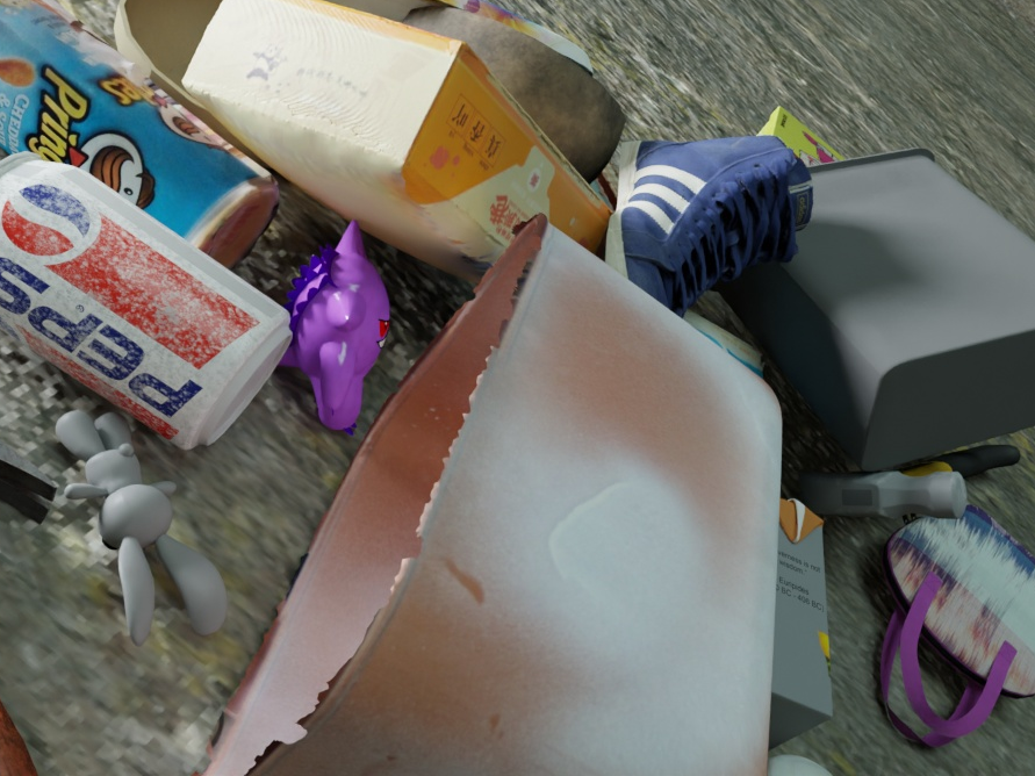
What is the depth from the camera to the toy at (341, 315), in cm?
54.2
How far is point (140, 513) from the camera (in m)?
0.432
